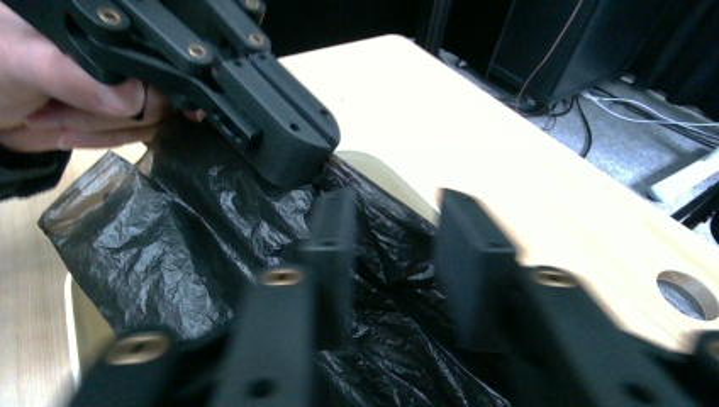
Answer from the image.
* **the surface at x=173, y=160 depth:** 0.139 m
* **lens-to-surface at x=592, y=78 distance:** 1.650 m
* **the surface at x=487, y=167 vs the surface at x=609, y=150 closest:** the surface at x=487, y=167
